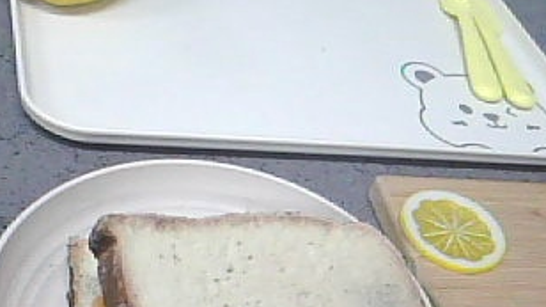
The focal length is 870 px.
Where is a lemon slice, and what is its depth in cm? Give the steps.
Location: (447, 226)
Edge pixels: (402, 206), (502, 256)
Size in pixels = √((502 - 402)² + (256 - 206)²) = 112 px
Real size ≈ 5.8 cm
Distance from the camera = focal length × real size / size in pixels = 870 × 5.8 / 112 = 45.1 cm
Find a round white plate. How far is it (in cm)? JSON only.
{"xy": [22, 295], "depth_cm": 36.0}
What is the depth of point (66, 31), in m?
0.509
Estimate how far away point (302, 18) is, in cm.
59.4
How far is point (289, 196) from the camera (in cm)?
42.7
